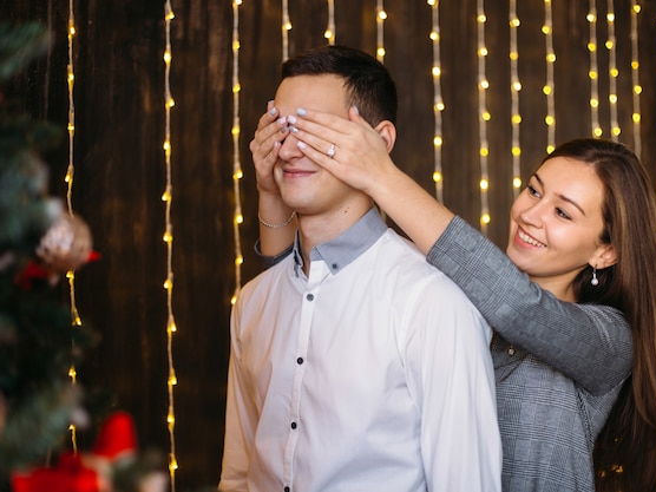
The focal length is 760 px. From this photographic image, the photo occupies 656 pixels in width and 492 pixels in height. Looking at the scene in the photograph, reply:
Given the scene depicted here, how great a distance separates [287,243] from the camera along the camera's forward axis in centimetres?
195

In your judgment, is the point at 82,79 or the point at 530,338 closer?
the point at 530,338

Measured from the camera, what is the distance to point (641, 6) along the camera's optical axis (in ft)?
11.6

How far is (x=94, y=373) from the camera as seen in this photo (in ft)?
9.48

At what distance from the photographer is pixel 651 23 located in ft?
11.6

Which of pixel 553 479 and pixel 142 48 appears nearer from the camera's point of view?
pixel 553 479

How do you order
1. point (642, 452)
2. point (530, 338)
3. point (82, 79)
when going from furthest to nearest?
point (82, 79)
point (642, 452)
point (530, 338)

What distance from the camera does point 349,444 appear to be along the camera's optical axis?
1.36 meters

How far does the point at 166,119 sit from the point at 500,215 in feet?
4.82

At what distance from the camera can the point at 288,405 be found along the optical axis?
4.87 ft

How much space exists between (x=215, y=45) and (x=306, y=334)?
182 centimetres

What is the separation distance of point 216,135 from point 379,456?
74.2 inches

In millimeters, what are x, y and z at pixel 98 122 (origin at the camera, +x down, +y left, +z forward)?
(-472, 874, 2906)

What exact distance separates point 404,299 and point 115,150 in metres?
1.84

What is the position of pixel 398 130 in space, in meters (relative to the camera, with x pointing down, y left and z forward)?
(-0.48, -0.29, 3.12)

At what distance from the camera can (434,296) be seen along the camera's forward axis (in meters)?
1.39

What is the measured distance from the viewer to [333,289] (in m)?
1.52

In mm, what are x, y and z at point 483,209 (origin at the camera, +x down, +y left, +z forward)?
(-159, -673, 3282)

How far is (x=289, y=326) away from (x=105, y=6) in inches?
74.8

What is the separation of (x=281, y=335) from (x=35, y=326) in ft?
3.05

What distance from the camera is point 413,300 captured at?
140 cm

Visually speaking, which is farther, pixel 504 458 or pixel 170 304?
pixel 170 304

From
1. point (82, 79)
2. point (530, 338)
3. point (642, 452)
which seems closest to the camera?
point (530, 338)
